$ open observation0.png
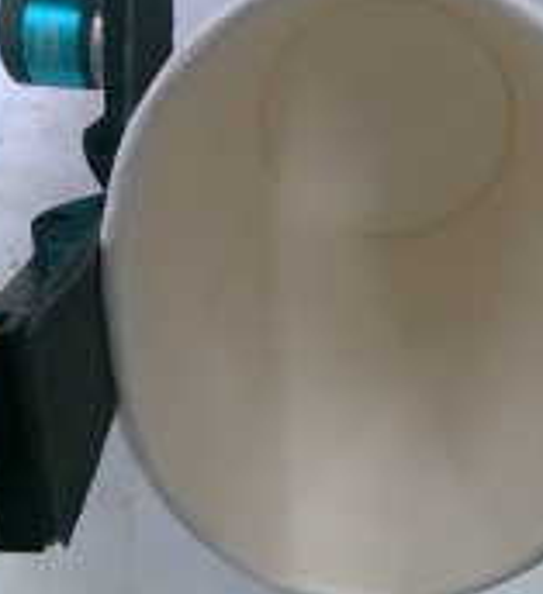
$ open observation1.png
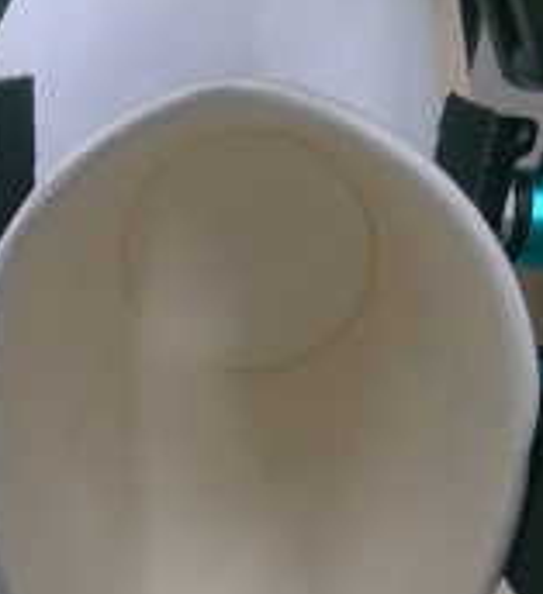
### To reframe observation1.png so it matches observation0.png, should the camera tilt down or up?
Down

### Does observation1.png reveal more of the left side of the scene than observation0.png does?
No

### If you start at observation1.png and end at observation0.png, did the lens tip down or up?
Down

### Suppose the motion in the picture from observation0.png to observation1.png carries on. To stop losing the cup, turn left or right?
Left

